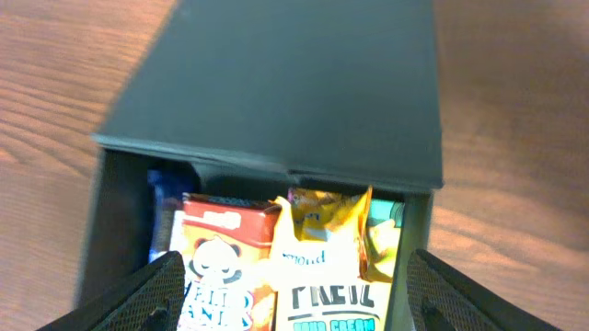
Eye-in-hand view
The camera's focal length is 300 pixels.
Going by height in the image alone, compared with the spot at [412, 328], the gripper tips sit higher.
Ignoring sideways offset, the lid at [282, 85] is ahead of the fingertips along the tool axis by 11.4 centimetres.
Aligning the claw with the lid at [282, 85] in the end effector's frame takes 0.6 centimetres to the left and 3.9 centimetres up.
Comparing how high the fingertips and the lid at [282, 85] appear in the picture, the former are lower.
